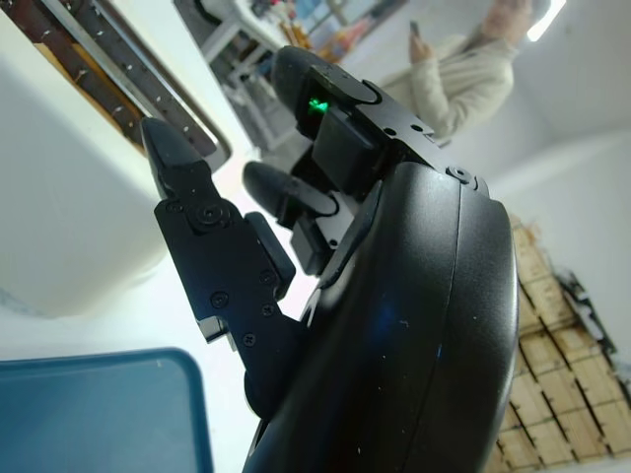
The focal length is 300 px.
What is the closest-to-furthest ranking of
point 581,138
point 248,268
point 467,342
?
1. point 467,342
2. point 248,268
3. point 581,138

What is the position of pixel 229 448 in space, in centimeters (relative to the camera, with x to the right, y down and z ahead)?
(-7.7, 21.4, 29.2)

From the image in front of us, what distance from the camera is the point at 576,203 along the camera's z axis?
10.348 ft

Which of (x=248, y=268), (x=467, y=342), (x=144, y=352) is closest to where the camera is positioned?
(x=467, y=342)

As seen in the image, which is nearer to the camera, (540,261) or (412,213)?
(412,213)

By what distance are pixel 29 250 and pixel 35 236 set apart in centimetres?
1.5

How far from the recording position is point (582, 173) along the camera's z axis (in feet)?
10.381

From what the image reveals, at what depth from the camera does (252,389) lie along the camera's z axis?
6.3 cm

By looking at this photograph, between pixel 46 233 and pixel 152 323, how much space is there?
0.148 metres

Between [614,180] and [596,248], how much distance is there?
2.457 feet

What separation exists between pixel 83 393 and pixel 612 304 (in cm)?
422.1

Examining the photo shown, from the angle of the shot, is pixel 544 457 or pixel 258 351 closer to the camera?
pixel 258 351

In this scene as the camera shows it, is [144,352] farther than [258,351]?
Yes

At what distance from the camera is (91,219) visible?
163 millimetres

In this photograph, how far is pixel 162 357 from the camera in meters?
0.275

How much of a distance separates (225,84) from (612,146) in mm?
4039

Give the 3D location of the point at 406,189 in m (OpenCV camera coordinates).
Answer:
(0.023, -0.010, 0.069)

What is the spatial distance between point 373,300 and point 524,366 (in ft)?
12.609

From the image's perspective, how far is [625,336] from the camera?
2789 mm

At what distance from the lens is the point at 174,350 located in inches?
11.06

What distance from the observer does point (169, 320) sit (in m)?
0.305

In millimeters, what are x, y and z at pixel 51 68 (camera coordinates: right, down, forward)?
(-115, -74, 130)

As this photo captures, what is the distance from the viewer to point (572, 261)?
308.1cm
